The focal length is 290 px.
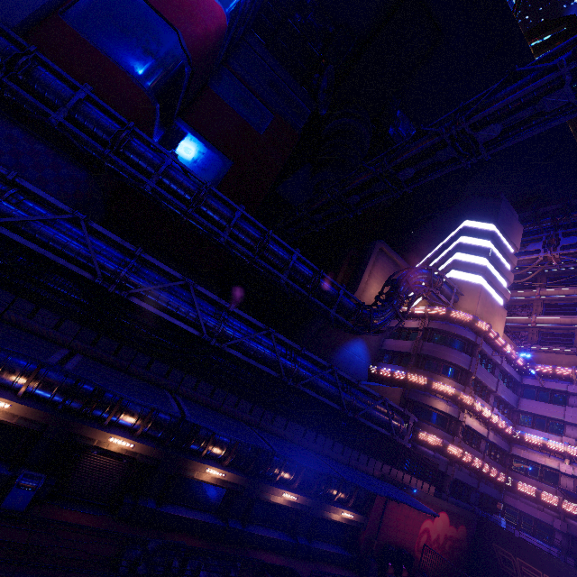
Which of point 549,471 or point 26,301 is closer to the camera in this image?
point 26,301

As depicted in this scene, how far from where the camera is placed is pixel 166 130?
88.8ft

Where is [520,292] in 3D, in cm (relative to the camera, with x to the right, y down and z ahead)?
(3634, 64, 4516)

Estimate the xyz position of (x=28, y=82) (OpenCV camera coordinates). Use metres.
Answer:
(-13.09, -10.37, 14.52)

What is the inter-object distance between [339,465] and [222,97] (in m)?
34.6

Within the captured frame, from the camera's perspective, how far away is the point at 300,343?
28656 mm

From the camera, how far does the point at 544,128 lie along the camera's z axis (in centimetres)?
1368

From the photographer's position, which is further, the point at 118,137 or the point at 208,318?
the point at 118,137

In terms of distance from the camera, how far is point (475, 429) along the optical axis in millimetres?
27672

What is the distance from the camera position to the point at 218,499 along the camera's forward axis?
52.0 ft

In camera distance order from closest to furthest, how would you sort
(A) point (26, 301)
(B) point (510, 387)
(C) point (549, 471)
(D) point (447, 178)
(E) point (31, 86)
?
(A) point (26, 301) → (E) point (31, 86) → (C) point (549, 471) → (B) point (510, 387) → (D) point (447, 178)

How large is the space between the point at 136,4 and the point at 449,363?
125ft

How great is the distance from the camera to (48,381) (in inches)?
480

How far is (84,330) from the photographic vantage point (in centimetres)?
1282

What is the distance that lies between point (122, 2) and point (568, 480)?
171 feet

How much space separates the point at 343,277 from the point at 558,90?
27901 millimetres

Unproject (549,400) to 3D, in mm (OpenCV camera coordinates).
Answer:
(27763, 11939, 30688)

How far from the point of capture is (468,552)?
25219mm

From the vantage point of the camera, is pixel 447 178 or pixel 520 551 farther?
pixel 447 178

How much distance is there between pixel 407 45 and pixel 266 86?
3278cm

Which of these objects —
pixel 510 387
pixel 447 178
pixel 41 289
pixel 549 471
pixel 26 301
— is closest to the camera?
pixel 26 301

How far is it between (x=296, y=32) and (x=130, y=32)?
4050 centimetres

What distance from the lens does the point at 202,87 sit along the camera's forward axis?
28.4 m
